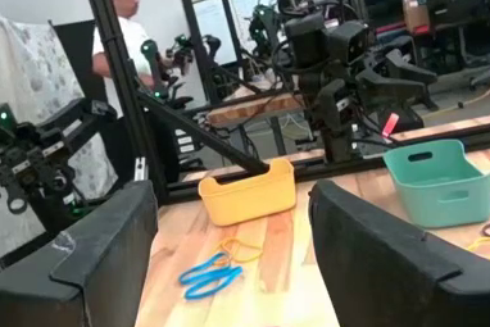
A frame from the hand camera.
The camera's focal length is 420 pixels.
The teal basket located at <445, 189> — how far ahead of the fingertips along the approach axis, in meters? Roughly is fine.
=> Estimated 0.32 m.
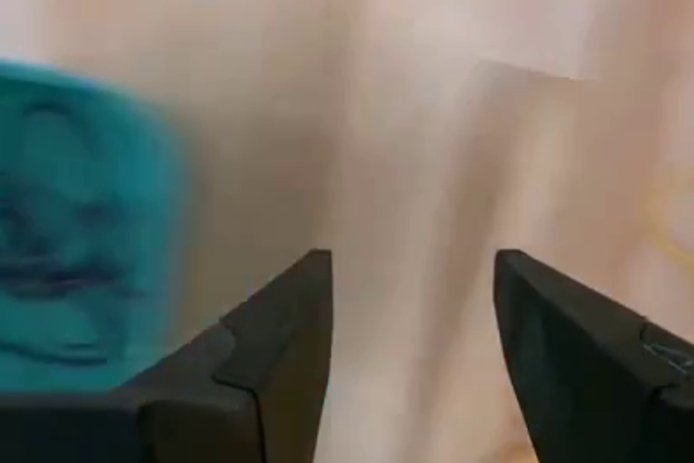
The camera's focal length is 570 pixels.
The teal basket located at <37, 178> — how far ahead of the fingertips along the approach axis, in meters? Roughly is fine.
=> Estimated 0.11 m.
